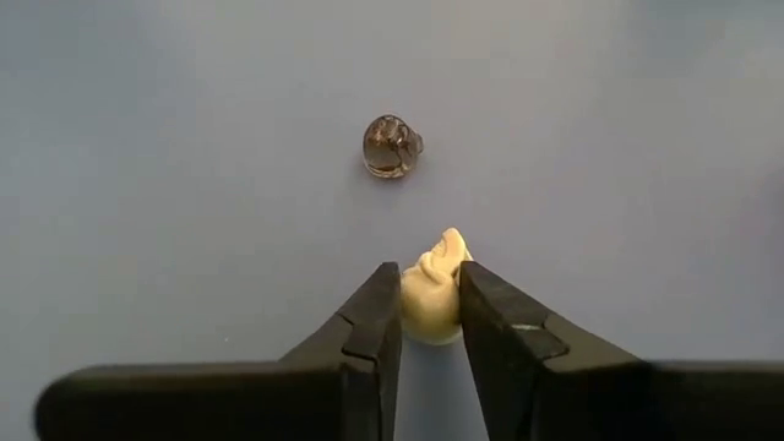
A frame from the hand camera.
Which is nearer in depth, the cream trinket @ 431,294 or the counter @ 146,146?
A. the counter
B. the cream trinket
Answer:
B
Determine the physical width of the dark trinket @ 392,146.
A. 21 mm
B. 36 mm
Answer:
A
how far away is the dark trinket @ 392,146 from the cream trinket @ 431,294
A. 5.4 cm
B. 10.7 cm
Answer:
A
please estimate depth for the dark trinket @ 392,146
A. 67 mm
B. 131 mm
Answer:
B
